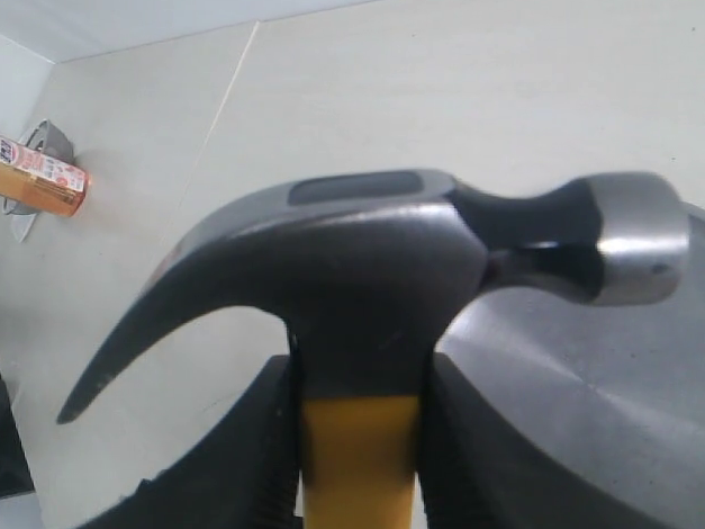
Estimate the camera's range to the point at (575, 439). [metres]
0.301 m

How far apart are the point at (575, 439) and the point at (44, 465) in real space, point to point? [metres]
0.726 m

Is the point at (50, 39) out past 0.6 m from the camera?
yes

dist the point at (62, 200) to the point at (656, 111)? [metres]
0.838 m

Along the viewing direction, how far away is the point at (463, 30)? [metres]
0.478 m

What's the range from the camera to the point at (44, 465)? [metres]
0.763 m

